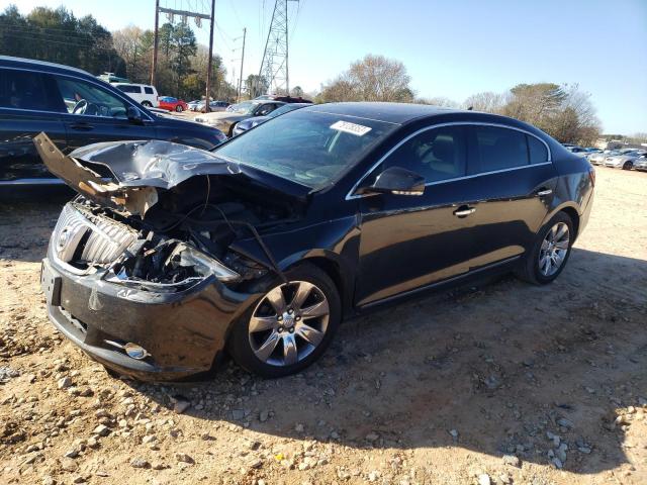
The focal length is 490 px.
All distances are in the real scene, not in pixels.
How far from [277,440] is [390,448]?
2.05 ft

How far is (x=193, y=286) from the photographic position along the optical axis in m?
2.56

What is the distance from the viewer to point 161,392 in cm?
288

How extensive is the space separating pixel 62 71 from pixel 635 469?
270 inches

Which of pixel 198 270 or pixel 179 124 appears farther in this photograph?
pixel 179 124

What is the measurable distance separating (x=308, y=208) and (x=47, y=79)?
466 centimetres

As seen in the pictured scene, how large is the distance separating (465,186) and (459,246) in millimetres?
485

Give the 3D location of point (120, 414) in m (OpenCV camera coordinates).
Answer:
(-1.12, 0.95, 2.68)

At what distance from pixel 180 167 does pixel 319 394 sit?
1611mm

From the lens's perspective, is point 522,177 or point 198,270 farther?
point 522,177

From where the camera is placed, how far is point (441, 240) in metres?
3.78

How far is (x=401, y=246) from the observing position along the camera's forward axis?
3518 mm

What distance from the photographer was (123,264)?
2.71 m

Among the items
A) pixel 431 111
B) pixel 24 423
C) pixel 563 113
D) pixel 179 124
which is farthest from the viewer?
pixel 563 113

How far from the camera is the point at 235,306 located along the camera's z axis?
2.69 m

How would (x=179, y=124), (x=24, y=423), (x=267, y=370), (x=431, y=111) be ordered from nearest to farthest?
(x=24, y=423)
(x=267, y=370)
(x=431, y=111)
(x=179, y=124)

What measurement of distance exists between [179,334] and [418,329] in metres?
2.11

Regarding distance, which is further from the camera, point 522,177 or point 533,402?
point 522,177

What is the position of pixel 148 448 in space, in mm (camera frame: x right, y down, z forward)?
(-899, 1054, 2486)

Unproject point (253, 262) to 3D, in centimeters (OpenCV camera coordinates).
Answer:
(-40, 11, 274)

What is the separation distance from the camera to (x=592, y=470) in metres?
2.67

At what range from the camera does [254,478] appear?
7.80 ft

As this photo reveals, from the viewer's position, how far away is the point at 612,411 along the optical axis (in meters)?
3.22
